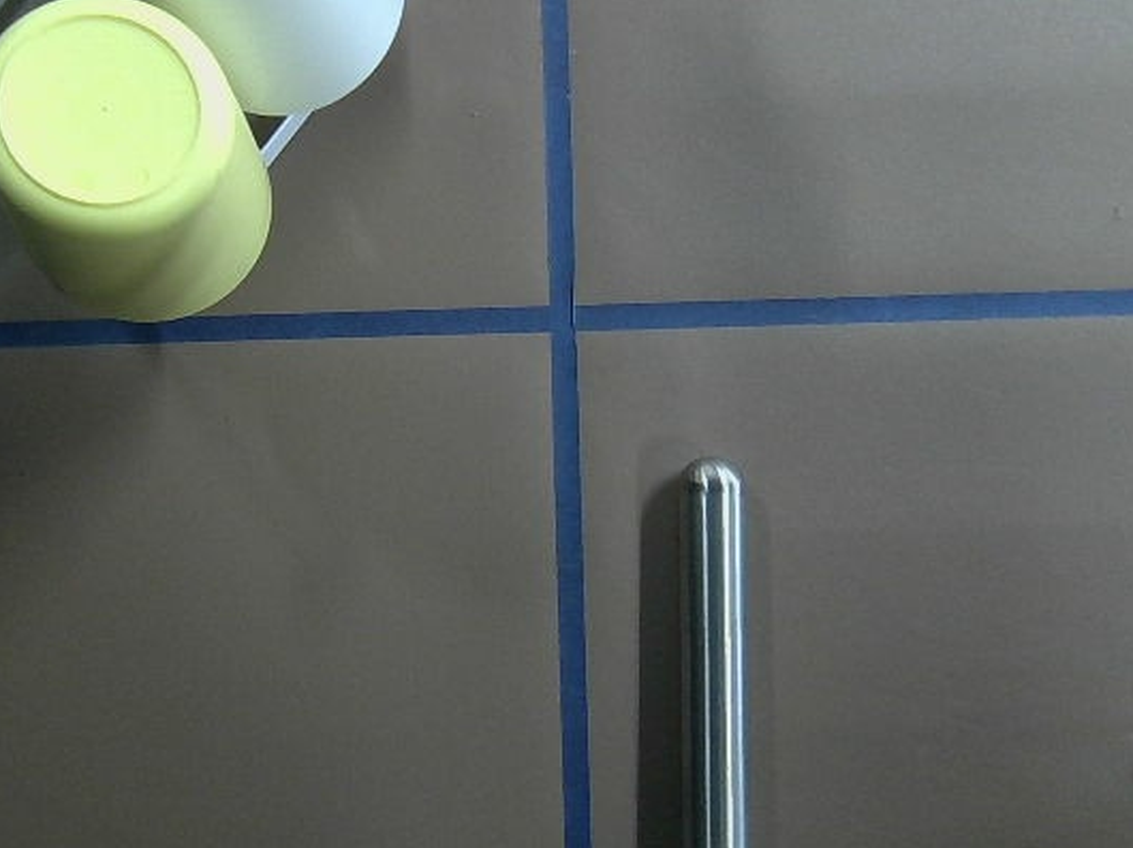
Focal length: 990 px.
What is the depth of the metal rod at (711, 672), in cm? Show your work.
Real size ≈ 1.9 cm
Endpoints: (692, 673), (745, 672)
Size in pixels = √((745 − 692)² + (673 − 672)²) = 53 px
Distance from the camera = focal length × real size / size in pixels = 990 × 1.9 / 53 = 35.5 cm
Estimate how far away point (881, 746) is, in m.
0.36
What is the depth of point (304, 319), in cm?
37.6
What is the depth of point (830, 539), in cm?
36.7
